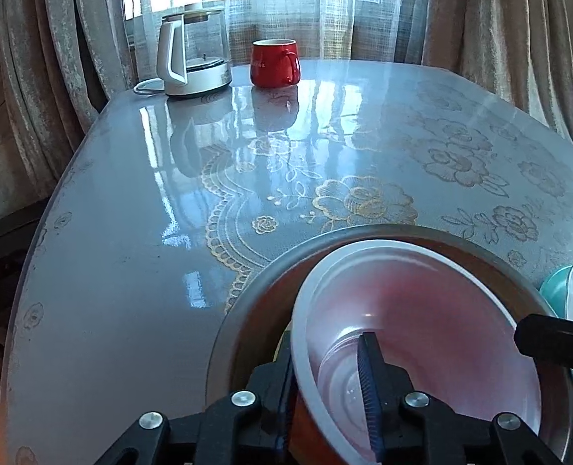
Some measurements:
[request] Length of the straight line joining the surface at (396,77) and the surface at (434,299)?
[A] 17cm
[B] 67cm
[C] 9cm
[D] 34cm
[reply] [B] 67cm
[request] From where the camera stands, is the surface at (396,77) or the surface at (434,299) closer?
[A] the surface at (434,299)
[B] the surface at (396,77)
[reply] [A] the surface at (434,299)
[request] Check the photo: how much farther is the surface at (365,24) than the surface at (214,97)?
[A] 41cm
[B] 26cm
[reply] [A] 41cm
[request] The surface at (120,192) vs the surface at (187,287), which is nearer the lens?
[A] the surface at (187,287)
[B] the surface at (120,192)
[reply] [A] the surface at (187,287)
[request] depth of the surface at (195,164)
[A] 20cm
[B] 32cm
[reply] [B] 32cm
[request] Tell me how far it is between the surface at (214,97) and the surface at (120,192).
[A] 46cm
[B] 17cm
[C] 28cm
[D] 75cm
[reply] [C] 28cm
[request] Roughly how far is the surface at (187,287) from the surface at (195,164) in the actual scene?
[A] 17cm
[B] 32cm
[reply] [A] 17cm
